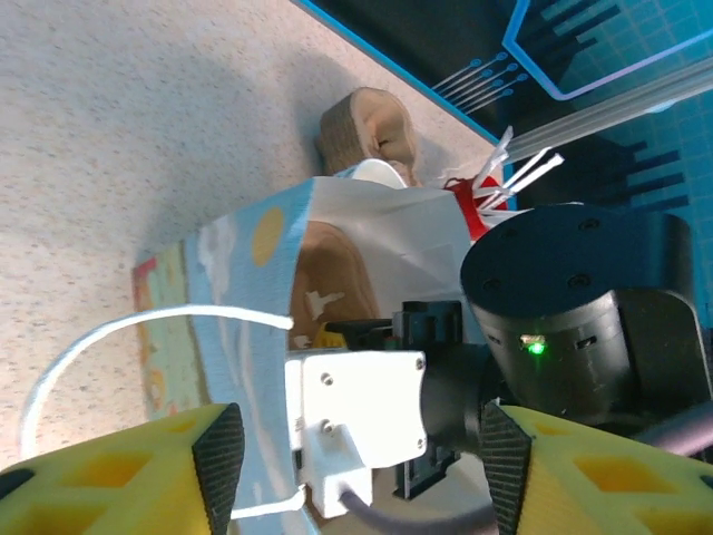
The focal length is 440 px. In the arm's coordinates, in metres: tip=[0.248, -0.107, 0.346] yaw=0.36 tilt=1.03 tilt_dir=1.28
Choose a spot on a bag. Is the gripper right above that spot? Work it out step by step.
Bag: pixel (332, 250)
Where the gripper would land: (48, 398)
Offset right in the image ~ 0.132 m
Offset up in the image ~ 0.109 m
Image right, in the arm's axes = (cos(yaw), sin(yaw)) = (cos(0.36), sin(0.36)) = (0.936, 0.352)
Image up, in the arm's axes = (-sin(yaw), cos(yaw)) = (-0.352, 0.936)
Move = offset right * image right + offset up * image up = 0.132 * (0.936, 0.352) + 0.109 * (-0.352, 0.936) = (0.085, 0.148) m
Target = tip + move = (0.248, -0.107) + (0.085, 0.148) = (0.333, 0.041) m
Length of the move = sqrt(0.085**2 + 0.148**2) = 0.171 m
Lined up (within 0.02 m)? 0.171 >= 0.02, so no
